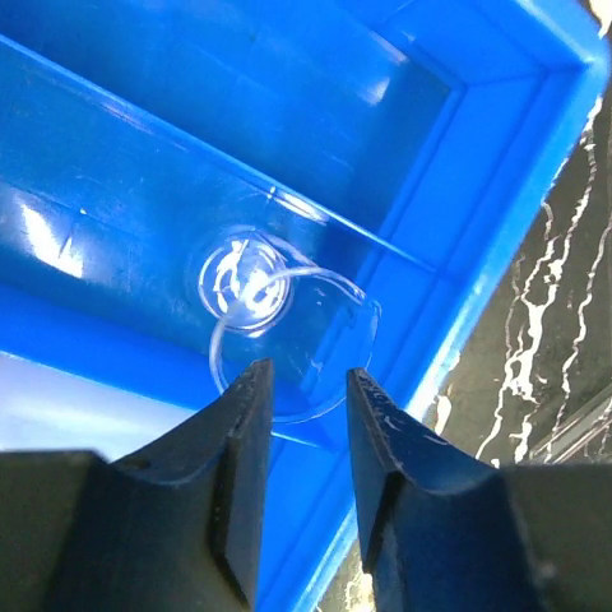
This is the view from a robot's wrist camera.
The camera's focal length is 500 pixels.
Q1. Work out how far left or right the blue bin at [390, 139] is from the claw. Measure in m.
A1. 0.035 meters right

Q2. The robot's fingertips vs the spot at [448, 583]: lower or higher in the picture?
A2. higher

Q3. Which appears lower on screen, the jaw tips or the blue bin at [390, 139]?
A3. the jaw tips

